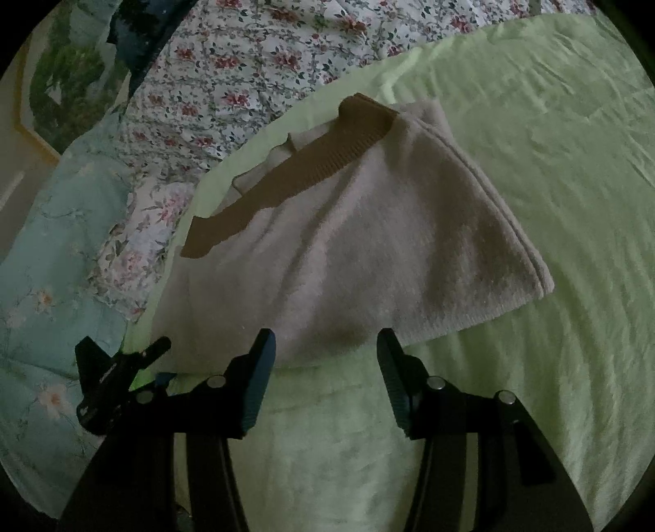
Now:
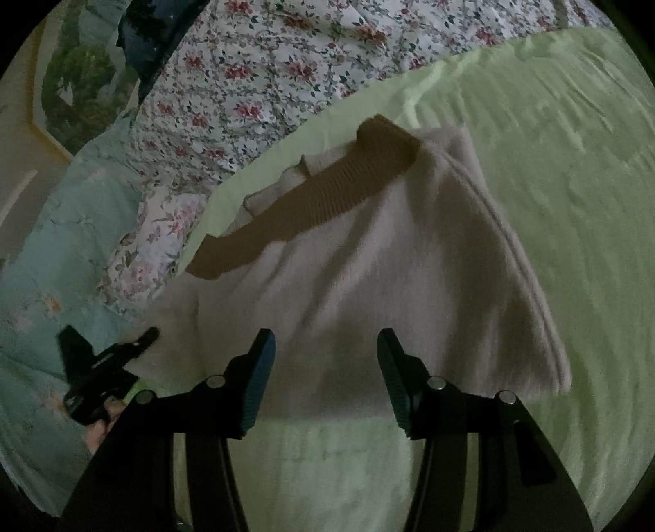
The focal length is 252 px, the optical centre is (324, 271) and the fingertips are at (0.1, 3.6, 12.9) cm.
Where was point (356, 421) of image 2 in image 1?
[349, 356]
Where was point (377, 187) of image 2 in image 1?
[358, 153]
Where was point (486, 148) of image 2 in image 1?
[456, 115]
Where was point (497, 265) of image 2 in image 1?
[468, 197]
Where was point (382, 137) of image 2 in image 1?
[362, 111]
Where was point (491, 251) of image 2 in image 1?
[462, 187]
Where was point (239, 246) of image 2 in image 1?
[228, 220]
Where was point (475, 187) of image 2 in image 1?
[445, 141]
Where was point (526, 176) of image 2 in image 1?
[492, 133]
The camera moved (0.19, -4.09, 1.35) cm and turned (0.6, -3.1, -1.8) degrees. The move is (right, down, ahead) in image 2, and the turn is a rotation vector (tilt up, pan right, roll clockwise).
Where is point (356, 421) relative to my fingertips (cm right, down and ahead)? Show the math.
Same point in image 1: (349, 356)
Lens distortion: too large to triangulate
Depth ≈ 14.5 cm
Right of the camera ≈ 2.1 cm
Down from the camera ≈ 10.0 cm
From the fingertips = (right, down, depth) - fingertips = (2.1, 10.0, 14.5) - (0.1, 3.6, 12.9) = (2.0, 6.4, 1.6) cm
Would the fingertips close on that exact spot? no
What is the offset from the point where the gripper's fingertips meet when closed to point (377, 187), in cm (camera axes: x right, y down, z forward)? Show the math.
Same point in image 1: (358, 153)
Lens distortion: too large to triangulate
Depth ≈ 22.7 cm
Right of the camera ≈ 5.1 cm
Down from the camera ≈ -7.9 cm
From the fingertips = (right, down, depth) - fingertips = (5.1, -7.9, 22.7) - (0.1, 3.6, 12.9) = (5.0, -11.5, 9.8) cm
Would the fingertips close on that exact spot? no
